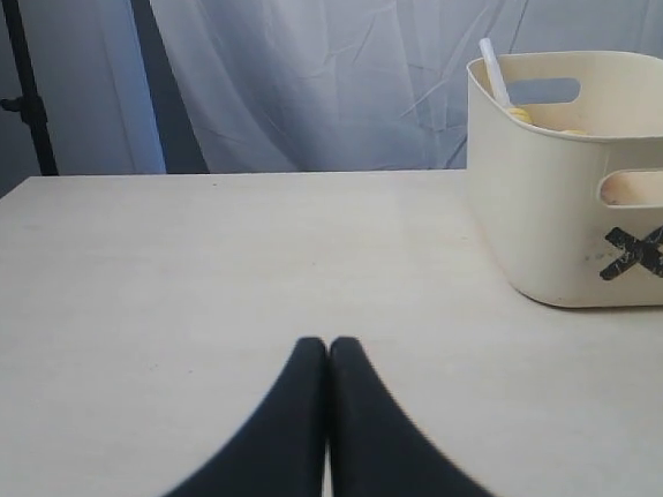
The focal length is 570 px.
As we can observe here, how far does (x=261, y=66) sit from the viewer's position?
0.84m

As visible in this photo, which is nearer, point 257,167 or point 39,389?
point 39,389

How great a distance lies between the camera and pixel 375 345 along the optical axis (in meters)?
0.42

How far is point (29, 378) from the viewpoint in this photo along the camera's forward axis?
1.319ft

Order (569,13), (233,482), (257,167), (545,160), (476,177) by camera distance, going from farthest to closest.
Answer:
(257,167), (569,13), (476,177), (545,160), (233,482)

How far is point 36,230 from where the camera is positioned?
594 millimetres

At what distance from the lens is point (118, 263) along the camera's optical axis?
0.53 meters

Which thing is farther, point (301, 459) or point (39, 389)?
point (39, 389)

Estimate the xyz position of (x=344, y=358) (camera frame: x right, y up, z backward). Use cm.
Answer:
(0.2, -2.0, -10.5)

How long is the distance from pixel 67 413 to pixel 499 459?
27.0 cm

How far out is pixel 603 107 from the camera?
58.0cm

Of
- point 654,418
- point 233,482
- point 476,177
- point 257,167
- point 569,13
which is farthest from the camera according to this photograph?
point 257,167

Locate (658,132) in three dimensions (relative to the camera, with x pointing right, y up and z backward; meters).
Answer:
(0.304, 0.109, -0.533)

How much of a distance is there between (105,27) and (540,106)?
752mm

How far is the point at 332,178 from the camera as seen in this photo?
67.3 centimetres

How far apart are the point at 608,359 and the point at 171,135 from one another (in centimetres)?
80.2

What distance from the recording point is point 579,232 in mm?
397

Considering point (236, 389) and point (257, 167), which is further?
point (257, 167)

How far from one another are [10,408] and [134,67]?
760mm

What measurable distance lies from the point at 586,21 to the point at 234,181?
19.21 inches

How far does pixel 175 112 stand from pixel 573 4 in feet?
2.05

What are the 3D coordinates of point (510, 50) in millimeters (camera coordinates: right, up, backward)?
(236, 262, -747)

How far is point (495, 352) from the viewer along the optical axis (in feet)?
1.33
